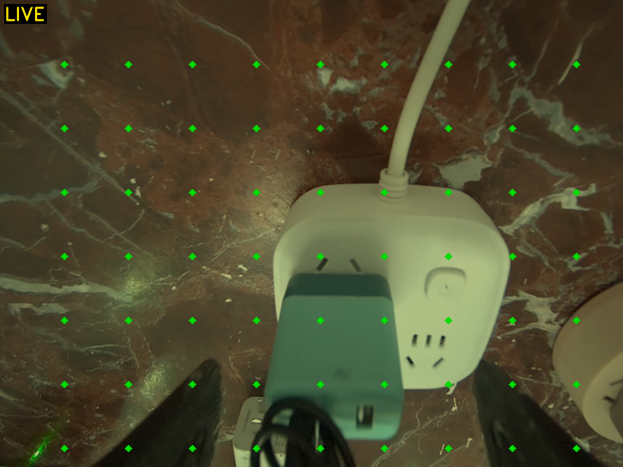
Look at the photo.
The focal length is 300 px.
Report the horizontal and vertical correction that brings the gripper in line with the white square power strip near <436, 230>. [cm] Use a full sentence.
To line the gripper up with the white square power strip near <436, 230>, it should move 3.7 centimeters to the right and 2.7 centimeters up.
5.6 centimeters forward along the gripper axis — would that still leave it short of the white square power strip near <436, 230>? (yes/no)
no
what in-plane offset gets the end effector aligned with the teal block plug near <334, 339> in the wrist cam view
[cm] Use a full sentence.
In the plane perpendicular to the gripper's axis, the tool must move to align with the teal block plug near <334, 339> by 0.2 centimeters to the left and 0.6 centimeters up.
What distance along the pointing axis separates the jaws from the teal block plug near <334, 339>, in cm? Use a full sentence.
To be level with the teal block plug near <334, 339>, the gripper must still advance 0.7 centimeters.
